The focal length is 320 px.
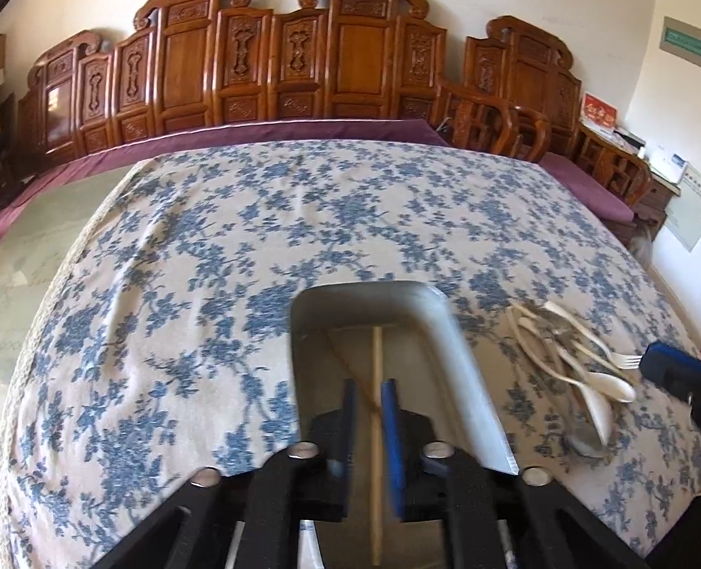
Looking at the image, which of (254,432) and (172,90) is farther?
(172,90)

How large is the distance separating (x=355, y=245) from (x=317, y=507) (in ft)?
1.07

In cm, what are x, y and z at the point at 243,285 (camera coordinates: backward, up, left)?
(-31.5, 0.0, 11.0)

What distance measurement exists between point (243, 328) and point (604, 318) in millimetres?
436

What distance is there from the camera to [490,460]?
173mm

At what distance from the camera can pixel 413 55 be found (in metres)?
1.05

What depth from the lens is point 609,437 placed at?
0.18 meters

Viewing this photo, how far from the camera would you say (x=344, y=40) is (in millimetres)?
995

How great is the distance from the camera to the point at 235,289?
0.31 m

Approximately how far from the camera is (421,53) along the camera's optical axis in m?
1.05

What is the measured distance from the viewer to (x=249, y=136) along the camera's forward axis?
0.97 m

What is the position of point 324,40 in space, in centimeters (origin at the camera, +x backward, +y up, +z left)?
(-98.4, 97.2, 12.1)

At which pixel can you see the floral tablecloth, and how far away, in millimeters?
(191, 279), 316 millimeters

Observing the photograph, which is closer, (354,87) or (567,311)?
(567,311)

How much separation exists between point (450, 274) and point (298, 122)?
1.00 meters

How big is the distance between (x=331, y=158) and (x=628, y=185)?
136.0cm

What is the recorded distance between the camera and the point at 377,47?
1.02m

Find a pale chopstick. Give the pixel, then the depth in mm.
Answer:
(376, 372), 250 mm

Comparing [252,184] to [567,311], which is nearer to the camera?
[567,311]
